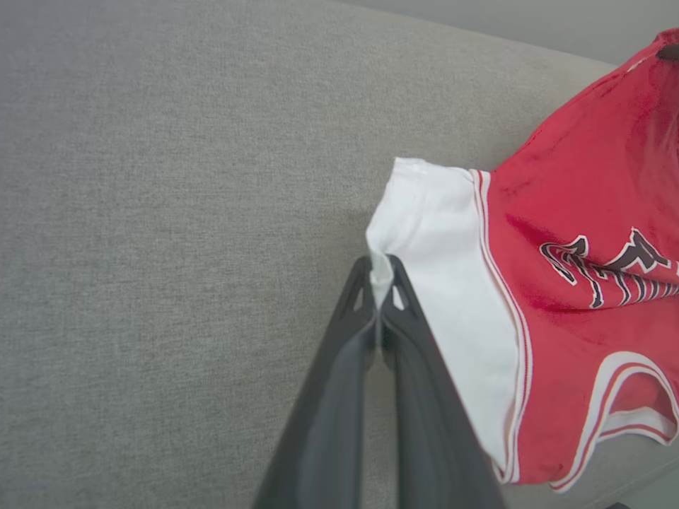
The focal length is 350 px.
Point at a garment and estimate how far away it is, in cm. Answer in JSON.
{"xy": [594, 299], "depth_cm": 26.0}
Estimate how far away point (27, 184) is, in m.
0.185
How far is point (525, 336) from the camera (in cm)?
22.7
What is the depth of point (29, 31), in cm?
22.8
